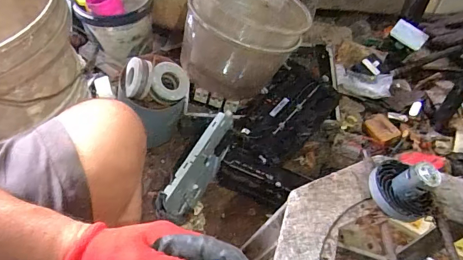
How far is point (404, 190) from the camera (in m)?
0.48
